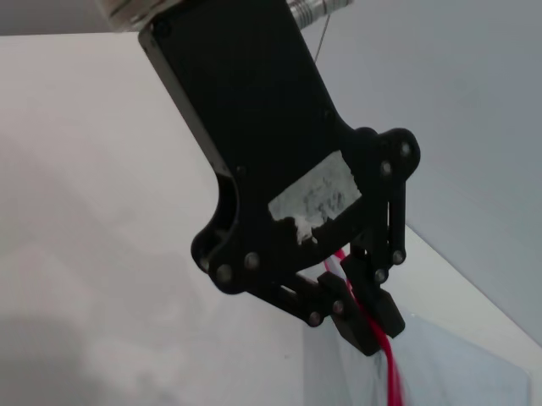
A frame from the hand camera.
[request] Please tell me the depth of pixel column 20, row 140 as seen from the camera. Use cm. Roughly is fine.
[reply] 49 cm
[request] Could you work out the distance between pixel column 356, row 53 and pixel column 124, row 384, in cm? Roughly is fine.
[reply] 40 cm
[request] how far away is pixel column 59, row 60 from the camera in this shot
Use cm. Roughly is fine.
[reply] 63 cm
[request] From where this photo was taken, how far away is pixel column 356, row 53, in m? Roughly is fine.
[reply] 0.55 m
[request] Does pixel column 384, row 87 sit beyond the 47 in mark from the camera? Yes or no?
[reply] no
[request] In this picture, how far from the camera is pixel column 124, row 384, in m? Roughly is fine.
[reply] 0.33 m
